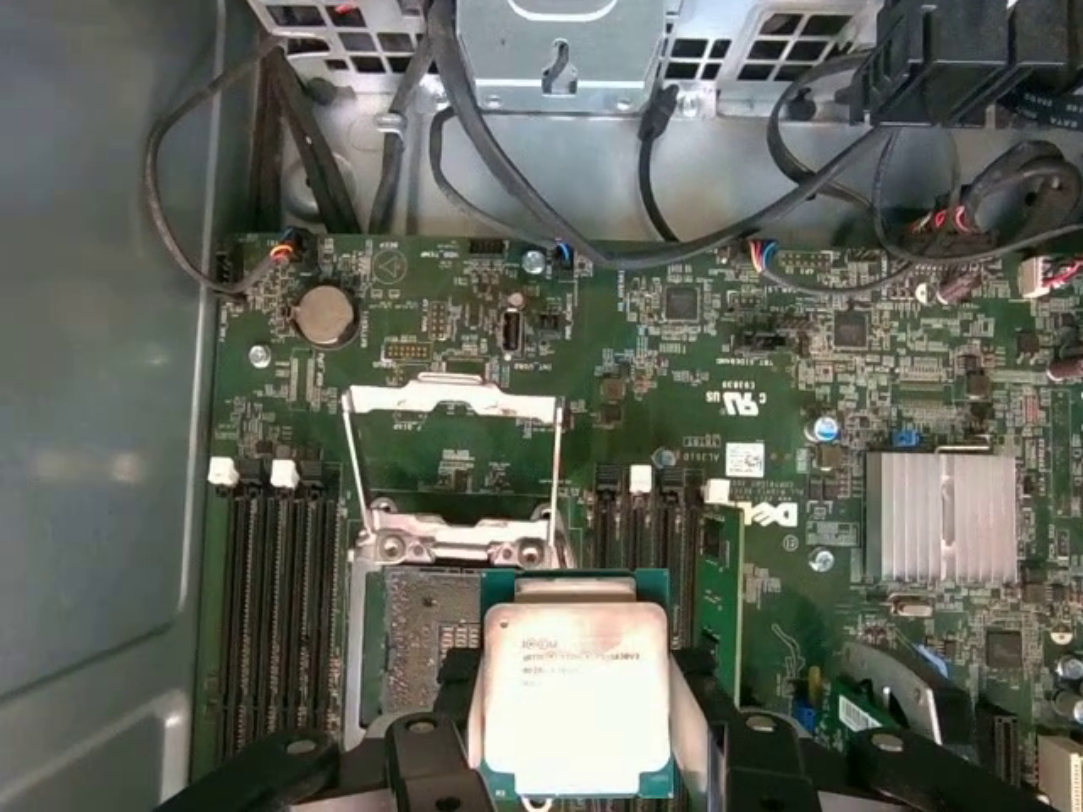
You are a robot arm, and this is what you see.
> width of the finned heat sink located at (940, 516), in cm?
~4.6 centimetres
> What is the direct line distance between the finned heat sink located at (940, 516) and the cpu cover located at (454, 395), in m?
~0.163 metres
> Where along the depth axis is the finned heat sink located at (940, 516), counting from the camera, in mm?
~213 millimetres
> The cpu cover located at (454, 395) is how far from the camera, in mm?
~230 millimetres
